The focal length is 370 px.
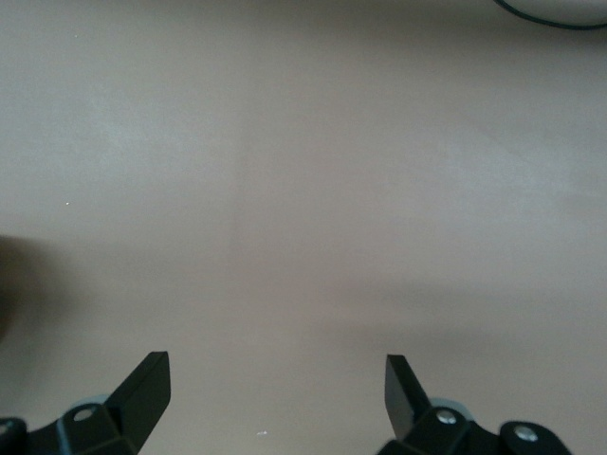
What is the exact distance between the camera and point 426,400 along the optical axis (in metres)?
0.12

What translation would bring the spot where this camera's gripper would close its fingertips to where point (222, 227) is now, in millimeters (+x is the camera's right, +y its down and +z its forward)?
(-105, -62, 344)

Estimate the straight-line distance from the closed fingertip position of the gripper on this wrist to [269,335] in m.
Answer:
0.37

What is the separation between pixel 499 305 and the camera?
21.22 inches

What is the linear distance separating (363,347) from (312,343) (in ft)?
0.25

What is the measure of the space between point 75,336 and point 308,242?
0.35 meters

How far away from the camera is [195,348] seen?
51.9 centimetres

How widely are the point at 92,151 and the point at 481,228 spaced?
0.55 meters

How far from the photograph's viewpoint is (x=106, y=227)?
1.638ft

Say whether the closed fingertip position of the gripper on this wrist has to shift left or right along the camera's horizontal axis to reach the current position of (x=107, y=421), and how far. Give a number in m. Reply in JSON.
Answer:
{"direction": "left", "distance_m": 0.047}

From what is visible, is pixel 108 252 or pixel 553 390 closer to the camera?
pixel 108 252

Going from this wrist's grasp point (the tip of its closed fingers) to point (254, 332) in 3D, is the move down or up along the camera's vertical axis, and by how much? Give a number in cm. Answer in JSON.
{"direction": "down", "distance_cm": 8.7}

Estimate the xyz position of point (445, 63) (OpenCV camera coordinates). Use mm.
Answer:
(194, -232, 508)

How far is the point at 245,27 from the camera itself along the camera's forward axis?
19.28 inches

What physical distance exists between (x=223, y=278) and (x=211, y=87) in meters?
0.26

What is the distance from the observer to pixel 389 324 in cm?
53.1

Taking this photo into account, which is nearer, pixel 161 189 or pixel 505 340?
pixel 161 189

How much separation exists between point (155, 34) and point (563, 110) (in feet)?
1.90

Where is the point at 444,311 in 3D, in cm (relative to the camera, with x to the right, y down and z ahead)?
(20.2, 12.1, 53.5)

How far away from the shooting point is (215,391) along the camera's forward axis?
20.66 inches

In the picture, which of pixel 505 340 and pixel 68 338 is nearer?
pixel 68 338

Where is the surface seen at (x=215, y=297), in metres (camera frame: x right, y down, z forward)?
(-0.126, 0.096, 0.515)

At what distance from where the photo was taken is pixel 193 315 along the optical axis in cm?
51.5

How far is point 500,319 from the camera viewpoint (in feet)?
1.77

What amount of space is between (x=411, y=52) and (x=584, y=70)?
254 mm
